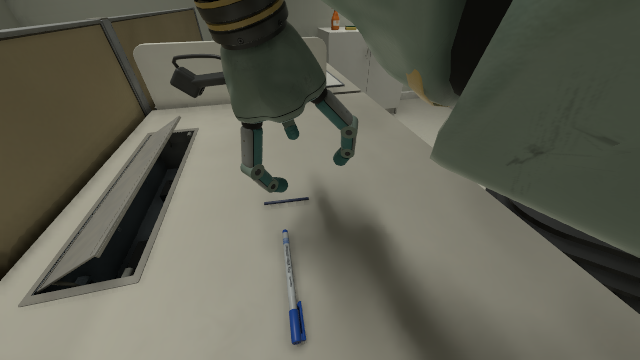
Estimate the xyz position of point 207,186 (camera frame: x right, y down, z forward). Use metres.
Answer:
(-0.205, 0.012, 0.421)

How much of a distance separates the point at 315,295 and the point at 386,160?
31.5 centimetres

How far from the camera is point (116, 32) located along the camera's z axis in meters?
0.633

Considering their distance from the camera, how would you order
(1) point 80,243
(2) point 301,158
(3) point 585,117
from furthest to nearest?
(2) point 301,158, (1) point 80,243, (3) point 585,117

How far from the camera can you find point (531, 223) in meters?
0.415

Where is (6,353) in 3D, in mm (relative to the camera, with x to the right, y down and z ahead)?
(-302, 167, 223)

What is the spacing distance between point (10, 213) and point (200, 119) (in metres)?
0.413

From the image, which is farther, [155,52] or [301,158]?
[155,52]

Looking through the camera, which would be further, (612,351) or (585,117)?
(612,351)

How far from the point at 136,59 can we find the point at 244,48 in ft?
2.283

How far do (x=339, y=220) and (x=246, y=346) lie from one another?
19.2 cm

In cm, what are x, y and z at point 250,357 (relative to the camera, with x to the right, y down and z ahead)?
(-6.6, 16.8, 21.9)

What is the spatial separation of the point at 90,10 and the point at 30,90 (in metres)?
2.340

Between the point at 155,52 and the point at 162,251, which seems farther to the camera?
the point at 155,52

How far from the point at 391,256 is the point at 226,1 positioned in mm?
304

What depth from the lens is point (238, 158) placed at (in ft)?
1.625

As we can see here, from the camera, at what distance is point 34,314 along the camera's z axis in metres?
0.251

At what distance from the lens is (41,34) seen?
41.0 centimetres

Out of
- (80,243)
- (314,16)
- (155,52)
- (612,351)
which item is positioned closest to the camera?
(612,351)

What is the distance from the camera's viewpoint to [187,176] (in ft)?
1.463

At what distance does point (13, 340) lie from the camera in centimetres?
23.2

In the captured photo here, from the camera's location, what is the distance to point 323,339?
230 mm

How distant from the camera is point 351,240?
0.324m
